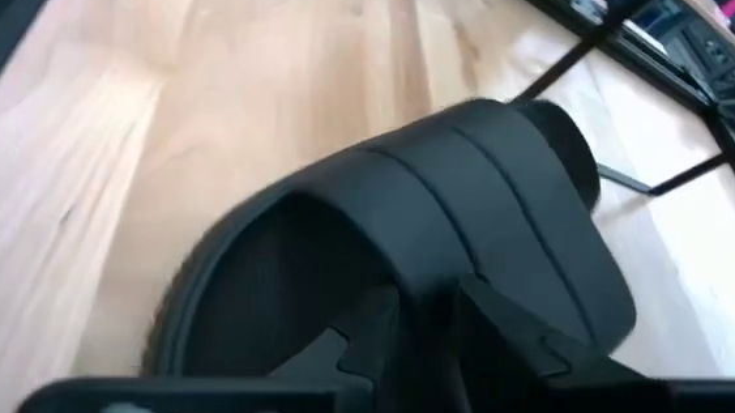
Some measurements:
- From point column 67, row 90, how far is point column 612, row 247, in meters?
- 0.319 meters
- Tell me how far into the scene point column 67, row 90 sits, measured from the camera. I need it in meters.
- 0.148 meters
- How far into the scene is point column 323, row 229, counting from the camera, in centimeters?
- 12.0 centimeters
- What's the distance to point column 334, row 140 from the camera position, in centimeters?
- 20.2 centimeters
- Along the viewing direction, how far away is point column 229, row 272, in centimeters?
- 12.8 centimeters
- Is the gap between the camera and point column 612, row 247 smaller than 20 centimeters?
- no
